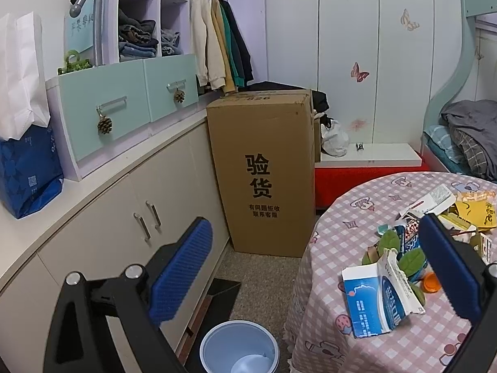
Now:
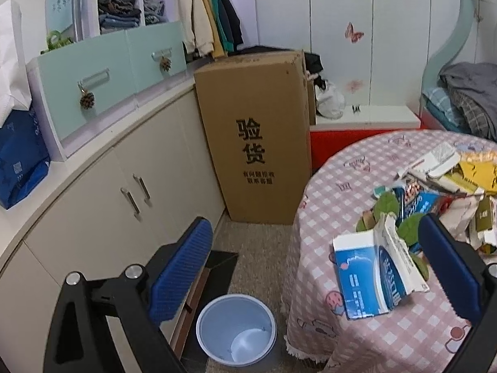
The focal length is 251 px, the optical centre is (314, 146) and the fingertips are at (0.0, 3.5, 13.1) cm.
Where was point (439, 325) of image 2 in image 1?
[433, 342]
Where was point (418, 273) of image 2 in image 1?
[415, 299]
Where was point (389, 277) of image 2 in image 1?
[390, 302]
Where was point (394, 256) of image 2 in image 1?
[395, 284]
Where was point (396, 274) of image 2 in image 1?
[396, 299]
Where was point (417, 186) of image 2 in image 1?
[416, 224]
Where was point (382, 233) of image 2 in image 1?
[385, 265]
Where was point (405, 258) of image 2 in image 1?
[404, 286]
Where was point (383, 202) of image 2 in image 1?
[386, 239]
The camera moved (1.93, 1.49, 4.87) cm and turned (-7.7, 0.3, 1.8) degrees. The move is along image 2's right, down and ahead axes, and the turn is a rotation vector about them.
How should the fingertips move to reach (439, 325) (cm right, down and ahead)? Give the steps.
In image 1: (433, 342)
Lens distortion: too large to triangulate
Estimated depth: about 19.5 cm
Right of the camera: about 13.5 cm
Down from the camera: about 19.3 cm
From the fingertips = (right, down, depth) - fingertips = (13.5, 19.3, 19.5) - (0.0, 3.5, 13.1) = (13.5, 15.8, 6.4) cm
If I closed now, would that point be between the fingertips? no
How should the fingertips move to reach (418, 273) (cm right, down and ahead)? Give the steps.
In image 1: (415, 299)
Lens distortion: too large to triangulate
Estimated depth: about 22.4 cm
Right of the camera: about 10.9 cm
Down from the camera: about 13.4 cm
From the fingertips = (right, down, depth) - fingertips = (10.9, 13.4, 22.4) - (0.0, 3.5, 13.1) = (10.9, 9.9, 9.3) cm
If I closed now, would that point be between the fingertips? no
